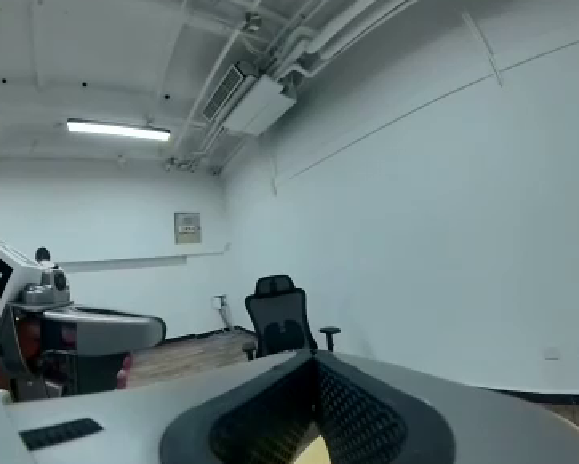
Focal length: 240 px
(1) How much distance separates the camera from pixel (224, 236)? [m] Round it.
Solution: Approximately 4.43 m
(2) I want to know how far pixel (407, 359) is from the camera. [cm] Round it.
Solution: Approximately 164 cm
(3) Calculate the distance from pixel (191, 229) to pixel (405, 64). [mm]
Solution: Approximately 3896 mm
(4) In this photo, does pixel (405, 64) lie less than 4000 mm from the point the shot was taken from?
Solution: Yes
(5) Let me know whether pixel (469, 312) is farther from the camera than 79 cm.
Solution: Yes
